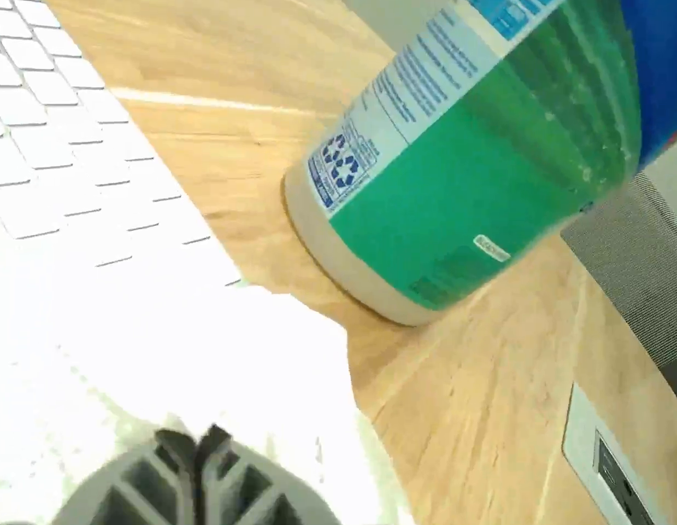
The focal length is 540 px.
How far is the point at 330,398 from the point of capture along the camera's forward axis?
172 millimetres

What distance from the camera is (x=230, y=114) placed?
0.941 feet

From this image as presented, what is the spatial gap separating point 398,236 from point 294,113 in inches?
6.39

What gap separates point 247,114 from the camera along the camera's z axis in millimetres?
304

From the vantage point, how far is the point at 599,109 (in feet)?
0.653

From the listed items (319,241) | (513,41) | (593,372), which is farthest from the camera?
(593,372)

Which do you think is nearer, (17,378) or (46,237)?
(17,378)

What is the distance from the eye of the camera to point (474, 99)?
0.680 feet

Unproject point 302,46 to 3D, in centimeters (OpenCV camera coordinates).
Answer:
(-2.8, -20.1, 49.8)

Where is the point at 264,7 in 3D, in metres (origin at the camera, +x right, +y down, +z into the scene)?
(-0.063, -0.239, 0.493)

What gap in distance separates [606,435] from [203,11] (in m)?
0.434

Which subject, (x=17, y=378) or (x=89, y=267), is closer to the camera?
(x=17, y=378)

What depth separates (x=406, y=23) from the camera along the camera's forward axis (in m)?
2.640

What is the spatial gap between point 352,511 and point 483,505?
0.104 metres

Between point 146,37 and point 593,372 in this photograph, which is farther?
point 593,372

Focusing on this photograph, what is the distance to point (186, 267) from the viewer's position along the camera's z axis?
166 mm

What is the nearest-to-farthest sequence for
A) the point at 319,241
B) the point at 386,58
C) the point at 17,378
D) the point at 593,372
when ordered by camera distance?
1. the point at 17,378
2. the point at 319,241
3. the point at 593,372
4. the point at 386,58

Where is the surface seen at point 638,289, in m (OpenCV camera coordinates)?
(0.511, 0.042, 0.957)

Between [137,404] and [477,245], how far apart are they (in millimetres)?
159

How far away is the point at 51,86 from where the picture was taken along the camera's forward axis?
6.80 inches

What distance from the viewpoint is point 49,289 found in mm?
124

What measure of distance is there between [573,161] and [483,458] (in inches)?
5.30
